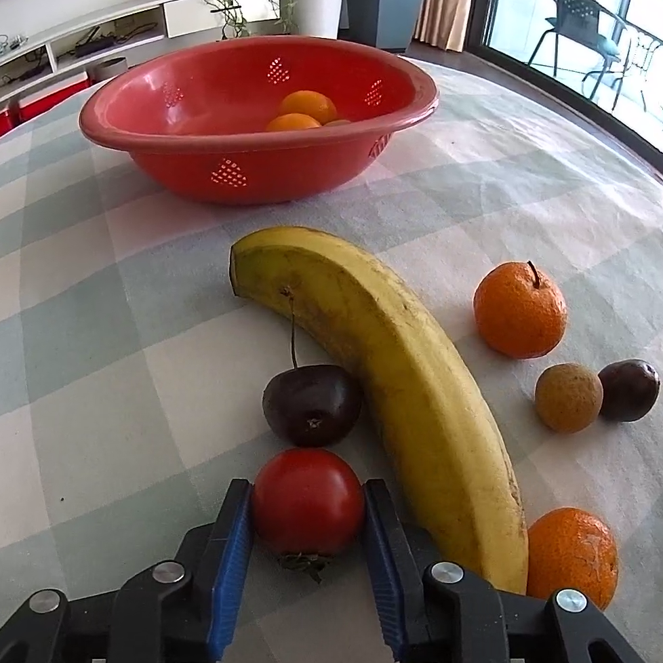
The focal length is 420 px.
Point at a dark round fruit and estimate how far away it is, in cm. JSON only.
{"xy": [628, 390], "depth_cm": 12.8}
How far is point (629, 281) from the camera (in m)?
0.182
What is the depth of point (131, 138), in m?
0.139
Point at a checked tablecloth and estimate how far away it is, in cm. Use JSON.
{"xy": [15, 360], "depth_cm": 15.2}
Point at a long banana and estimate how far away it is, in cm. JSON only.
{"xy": [388, 387], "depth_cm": 12.0}
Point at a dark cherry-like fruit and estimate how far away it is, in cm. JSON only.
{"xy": [313, 405], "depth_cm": 12.1}
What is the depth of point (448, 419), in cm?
10.7
